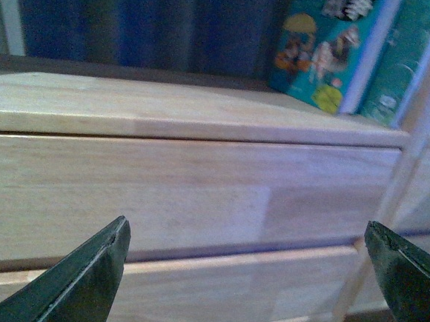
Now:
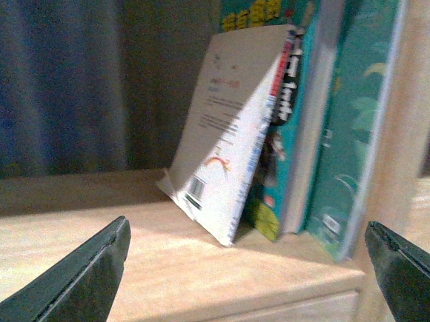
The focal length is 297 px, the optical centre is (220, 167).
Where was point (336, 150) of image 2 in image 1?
[400, 43]
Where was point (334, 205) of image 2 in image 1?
[392, 86]
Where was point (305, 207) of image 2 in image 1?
[364, 92]
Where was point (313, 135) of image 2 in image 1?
[384, 31]
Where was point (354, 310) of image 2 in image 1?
[395, 165]
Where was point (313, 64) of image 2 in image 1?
out of view
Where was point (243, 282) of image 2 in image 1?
[325, 126]
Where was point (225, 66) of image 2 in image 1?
out of view
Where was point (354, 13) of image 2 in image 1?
out of view
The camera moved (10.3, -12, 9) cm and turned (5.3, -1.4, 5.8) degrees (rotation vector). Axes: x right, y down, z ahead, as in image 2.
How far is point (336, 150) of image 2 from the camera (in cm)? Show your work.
Same point in image 1: (400, 43)
Lens distortion: small
Corrected for the turn = (400, 43) rotated by (-5.3, 1.4, -5.8) degrees = (391, 55)
Disparity in y = 55 - 150 = -95 px
Pixels from centre = 55 - 167 = -112 px
Depth = (focal length * move down - pixels from centre * move ahead) / disparity = (297 * (-12) - (-112) * 9) / (-95) = (-3564 - (-1008)) / (-95) = -2556 / (-95) = 26.9 cm
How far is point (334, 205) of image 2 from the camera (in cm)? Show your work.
Same point in image 1: (392, 86)
Lens distortion: small
Corrected for the turn = (392, 86) rotated by (-5.3, 1.4, -5.8) degrees = (390, 97)
Disparity in y = 97 - 205 = -108 px
Pixels from centre = 97 - 167 = -70 px
Depth = (focal length * move down - pixels from centre * move ahead) / disparity = (297 * (-12) - (-70) * 9) / (-108) = (-3564 - (-630)) / (-108) = -2934 / (-108) = 27.2 cm
